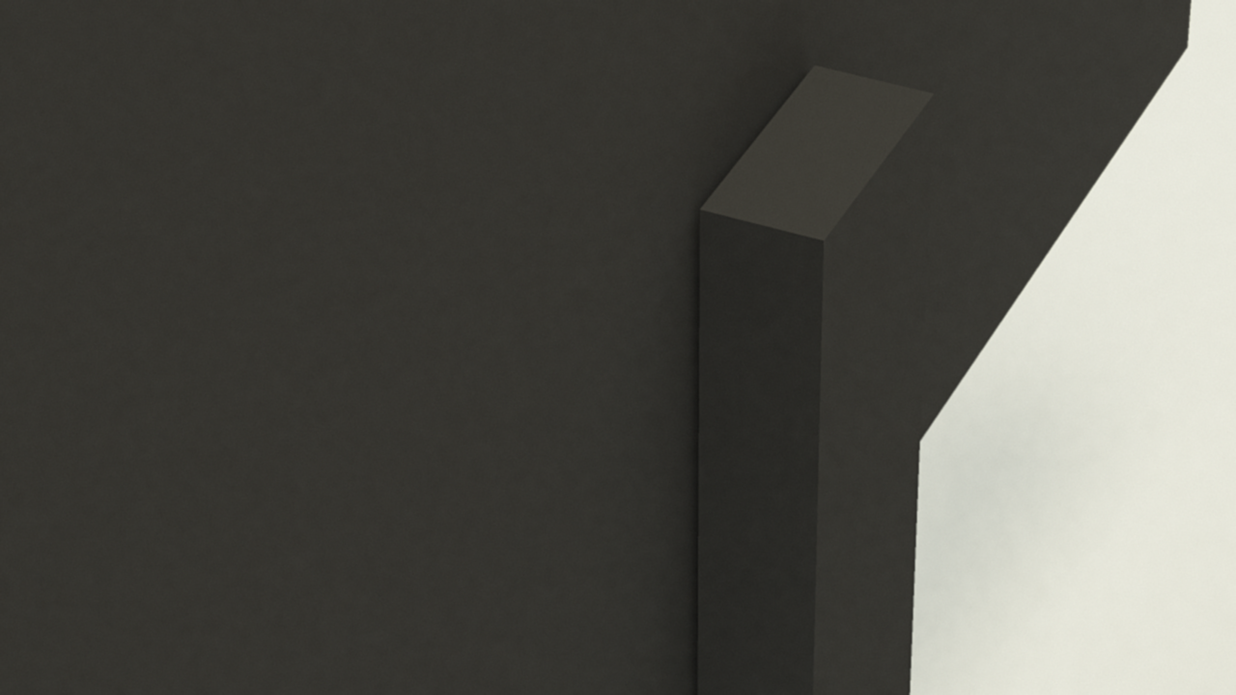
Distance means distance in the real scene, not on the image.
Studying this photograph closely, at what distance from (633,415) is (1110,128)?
294mm

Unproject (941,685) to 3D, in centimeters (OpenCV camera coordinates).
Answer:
(8.3, 8.7, 117.8)

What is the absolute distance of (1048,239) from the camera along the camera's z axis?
1.09m

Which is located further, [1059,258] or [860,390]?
[1059,258]

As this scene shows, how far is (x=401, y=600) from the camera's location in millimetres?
772

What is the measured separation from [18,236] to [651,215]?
0.780ft

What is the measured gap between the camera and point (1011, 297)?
3.515ft

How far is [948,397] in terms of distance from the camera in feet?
3.42

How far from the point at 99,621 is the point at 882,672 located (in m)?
0.31

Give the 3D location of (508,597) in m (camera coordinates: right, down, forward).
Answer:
(-0.019, 0.045, 0.818)

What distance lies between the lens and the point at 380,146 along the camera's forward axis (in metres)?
0.72

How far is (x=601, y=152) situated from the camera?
2.645 ft

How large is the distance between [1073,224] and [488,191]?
23.82 inches

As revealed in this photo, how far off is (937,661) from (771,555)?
0.30 meters

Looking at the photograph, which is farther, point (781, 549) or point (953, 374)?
point (953, 374)

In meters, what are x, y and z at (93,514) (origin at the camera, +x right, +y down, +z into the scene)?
(-0.075, 0.024, 0.657)

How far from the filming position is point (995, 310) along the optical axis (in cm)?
106.1

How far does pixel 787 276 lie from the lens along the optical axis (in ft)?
2.81

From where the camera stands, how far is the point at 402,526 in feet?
2.51

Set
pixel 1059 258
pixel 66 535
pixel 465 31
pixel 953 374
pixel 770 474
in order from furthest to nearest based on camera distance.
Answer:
pixel 1059 258 → pixel 953 374 → pixel 770 474 → pixel 465 31 → pixel 66 535

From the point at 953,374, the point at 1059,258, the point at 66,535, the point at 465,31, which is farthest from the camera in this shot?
the point at 1059,258

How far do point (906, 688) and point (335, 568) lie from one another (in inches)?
10.06
